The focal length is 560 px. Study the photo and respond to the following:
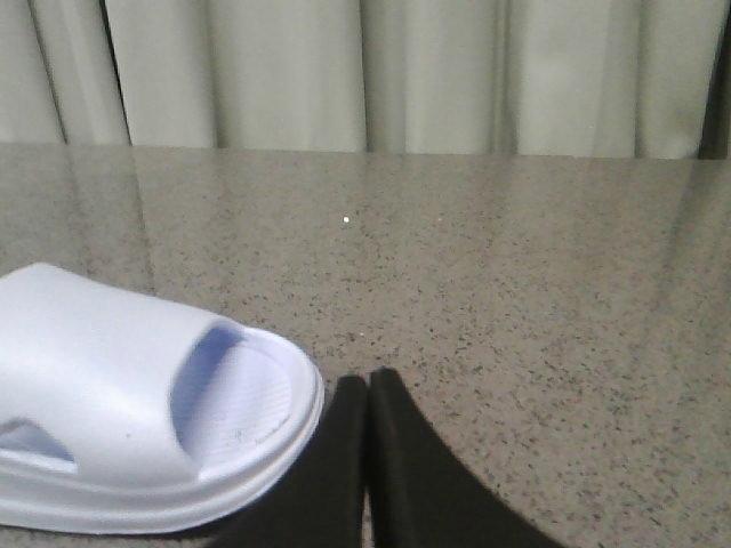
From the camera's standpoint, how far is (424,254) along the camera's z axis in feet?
1.258

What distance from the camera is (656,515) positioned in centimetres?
19.2

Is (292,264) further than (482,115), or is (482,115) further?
(482,115)

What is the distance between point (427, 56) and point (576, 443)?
46.2cm

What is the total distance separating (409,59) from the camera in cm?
59.0

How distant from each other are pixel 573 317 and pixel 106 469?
0.779 feet

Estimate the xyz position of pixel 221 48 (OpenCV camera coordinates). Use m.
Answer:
(-0.159, -0.228, 0.599)

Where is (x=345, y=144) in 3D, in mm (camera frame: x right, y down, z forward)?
(-27, -132, 626)

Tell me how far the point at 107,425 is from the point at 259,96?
0.501m

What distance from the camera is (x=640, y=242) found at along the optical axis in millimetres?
402

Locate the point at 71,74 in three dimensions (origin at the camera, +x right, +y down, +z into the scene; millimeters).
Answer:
(-322, -202, 608)

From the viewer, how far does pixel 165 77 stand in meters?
0.600

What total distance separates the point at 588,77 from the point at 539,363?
425 mm

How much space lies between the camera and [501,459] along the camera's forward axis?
21.4 centimetres

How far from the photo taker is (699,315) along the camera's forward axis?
311mm

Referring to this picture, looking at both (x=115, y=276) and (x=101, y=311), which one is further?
(x=115, y=276)

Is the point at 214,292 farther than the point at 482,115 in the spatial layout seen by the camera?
No

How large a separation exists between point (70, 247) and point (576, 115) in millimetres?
502

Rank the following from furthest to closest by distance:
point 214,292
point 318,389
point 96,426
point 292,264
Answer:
point 292,264, point 214,292, point 318,389, point 96,426

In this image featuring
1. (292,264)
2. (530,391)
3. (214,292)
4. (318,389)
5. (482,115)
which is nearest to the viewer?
(318,389)

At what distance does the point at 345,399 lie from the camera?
100mm

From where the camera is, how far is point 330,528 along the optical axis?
0.211ft

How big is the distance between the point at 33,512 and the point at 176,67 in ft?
1.673
